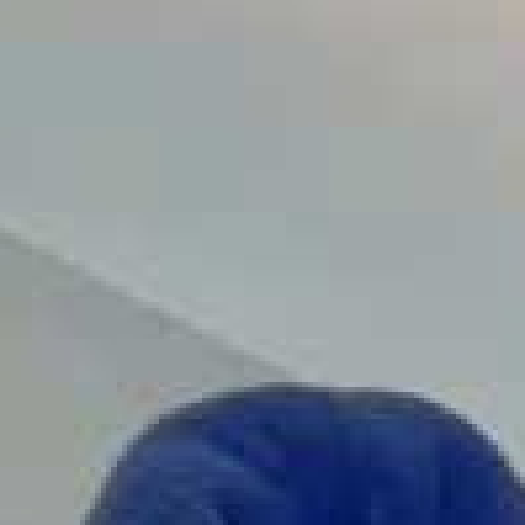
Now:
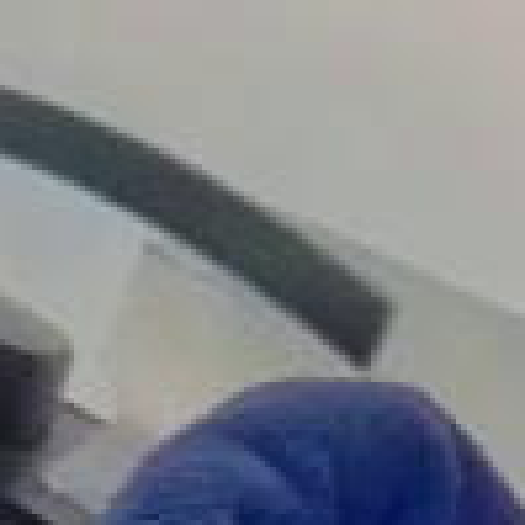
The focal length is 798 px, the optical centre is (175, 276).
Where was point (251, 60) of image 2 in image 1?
out of view
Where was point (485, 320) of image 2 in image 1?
out of view
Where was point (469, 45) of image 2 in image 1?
out of view
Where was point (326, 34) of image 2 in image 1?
out of view
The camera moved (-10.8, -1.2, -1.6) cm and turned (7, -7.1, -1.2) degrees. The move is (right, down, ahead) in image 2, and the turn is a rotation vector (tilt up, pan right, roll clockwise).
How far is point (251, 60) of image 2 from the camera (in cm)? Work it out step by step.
Match in image 1: out of view, so can't triangulate
Depth by eye ≈ 17.0 cm
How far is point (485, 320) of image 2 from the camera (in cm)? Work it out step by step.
Match in image 1: out of view, so can't triangulate
Depth by eye ≈ 15.7 cm
